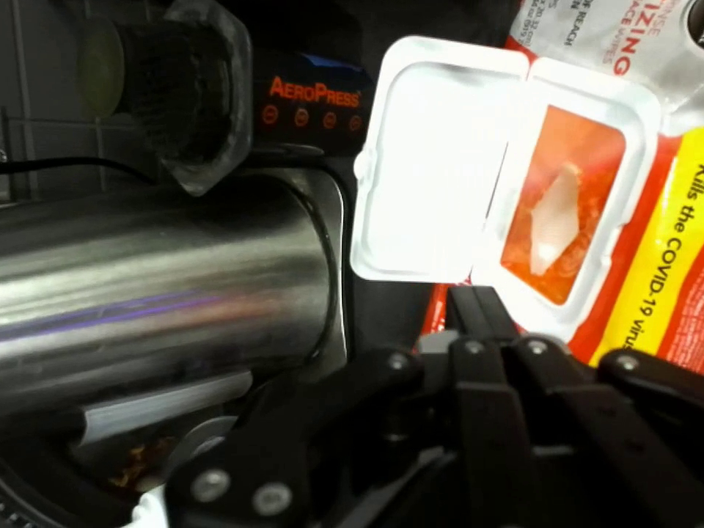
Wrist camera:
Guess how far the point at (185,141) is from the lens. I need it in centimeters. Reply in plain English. The estimated depth of the point at (185,141) from the camera is 27.1cm.
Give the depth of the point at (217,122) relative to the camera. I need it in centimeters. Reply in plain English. The point at (217,122) has a depth from the camera of 26.8cm.
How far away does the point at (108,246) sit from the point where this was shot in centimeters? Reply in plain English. The z-distance from the camera to the point at (108,246) is 30.2cm.
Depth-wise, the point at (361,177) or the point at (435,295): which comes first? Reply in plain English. Of the two, the point at (361,177) and the point at (435,295), the one nearest the camera is the point at (361,177).
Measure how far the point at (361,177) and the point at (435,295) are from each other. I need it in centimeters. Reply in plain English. The vector from the point at (361,177) to the point at (435,295) has a length of 8.6cm.
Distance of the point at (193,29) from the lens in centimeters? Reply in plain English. The point at (193,29) is at a depth of 27.0cm.
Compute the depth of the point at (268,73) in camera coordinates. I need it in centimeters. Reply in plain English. The camera's distance to the point at (268,73) comes out to 29.1cm.
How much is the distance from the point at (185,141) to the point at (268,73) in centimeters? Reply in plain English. The estimated distance from the point at (268,73) to the point at (185,141) is 6.0cm.
